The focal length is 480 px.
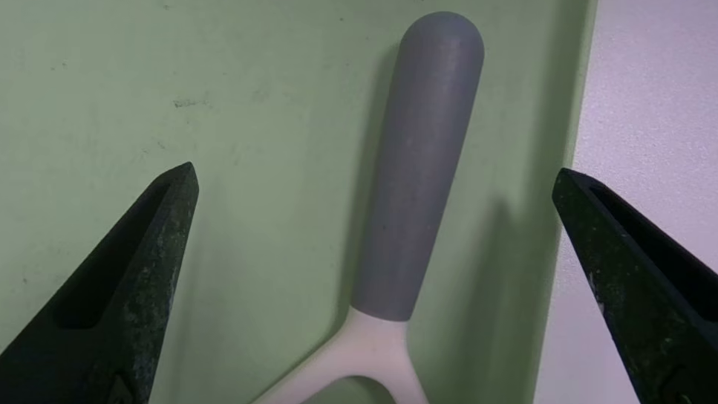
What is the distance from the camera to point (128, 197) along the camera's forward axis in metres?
0.142

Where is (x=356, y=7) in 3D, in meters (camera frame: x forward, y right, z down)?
(0.147, -0.001, -0.060)

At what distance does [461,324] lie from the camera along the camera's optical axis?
0.146 m

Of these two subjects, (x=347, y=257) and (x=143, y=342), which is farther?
(x=347, y=257)

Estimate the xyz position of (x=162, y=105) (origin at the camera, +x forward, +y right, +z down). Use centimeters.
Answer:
(14.3, -6.0, -2.9)

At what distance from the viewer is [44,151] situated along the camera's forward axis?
0.461 feet

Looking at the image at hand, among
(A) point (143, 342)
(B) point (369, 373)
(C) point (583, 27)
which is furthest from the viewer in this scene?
(C) point (583, 27)

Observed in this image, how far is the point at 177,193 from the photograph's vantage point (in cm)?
10.4

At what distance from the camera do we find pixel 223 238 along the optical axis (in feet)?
0.469

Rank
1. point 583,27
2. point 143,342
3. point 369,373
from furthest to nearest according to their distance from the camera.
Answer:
point 583,27
point 369,373
point 143,342

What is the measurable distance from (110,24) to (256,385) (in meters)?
0.119

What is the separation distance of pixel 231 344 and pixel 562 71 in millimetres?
132

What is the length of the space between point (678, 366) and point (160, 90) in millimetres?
143

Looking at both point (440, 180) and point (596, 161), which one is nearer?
point (440, 180)

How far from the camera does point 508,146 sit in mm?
149

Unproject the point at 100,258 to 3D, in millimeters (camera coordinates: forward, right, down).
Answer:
(85, -47, 10)

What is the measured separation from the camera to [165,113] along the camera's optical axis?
0.143m

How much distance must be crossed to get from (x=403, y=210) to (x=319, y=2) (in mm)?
70

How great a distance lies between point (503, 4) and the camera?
0.150 m

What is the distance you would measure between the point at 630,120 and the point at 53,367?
0.535 ft

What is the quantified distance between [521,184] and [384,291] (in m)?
0.055

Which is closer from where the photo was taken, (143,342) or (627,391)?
(143,342)

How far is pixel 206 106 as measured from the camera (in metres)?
0.144
